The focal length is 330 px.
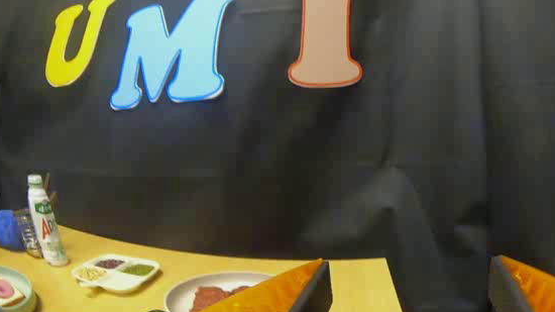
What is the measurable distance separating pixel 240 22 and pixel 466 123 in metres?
0.547

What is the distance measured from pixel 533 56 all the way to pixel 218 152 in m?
0.673

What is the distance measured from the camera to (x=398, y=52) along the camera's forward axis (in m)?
0.626

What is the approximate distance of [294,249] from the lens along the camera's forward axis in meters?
0.722

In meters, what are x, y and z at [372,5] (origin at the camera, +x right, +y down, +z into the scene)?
(0.187, -0.384, 0.644)

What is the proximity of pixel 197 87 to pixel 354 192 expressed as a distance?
429 mm

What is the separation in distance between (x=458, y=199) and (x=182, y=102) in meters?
0.630

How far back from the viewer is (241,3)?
0.691 meters

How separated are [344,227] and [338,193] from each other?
0.286 feet

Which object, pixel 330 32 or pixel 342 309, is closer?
pixel 342 309

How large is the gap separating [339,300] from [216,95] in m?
0.510

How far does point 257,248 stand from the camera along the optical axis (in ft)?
2.396

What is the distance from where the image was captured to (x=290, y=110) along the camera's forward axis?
69.0cm

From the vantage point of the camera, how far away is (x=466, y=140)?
55.5cm

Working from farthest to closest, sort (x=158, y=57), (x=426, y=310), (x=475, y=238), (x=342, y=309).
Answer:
(x=158, y=57) > (x=426, y=310) > (x=475, y=238) > (x=342, y=309)

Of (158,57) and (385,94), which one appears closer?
(385,94)

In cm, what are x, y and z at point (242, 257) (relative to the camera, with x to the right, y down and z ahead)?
(-9.7, 26.3, 73.8)

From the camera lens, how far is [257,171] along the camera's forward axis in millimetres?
709

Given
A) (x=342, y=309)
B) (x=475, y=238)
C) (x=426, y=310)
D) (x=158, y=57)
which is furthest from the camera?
(x=158, y=57)

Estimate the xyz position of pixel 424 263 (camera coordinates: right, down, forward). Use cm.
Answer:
(28.7, 26.6, 61.2)

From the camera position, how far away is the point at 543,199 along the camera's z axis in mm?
438

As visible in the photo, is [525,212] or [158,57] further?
[158,57]

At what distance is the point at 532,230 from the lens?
0.456m
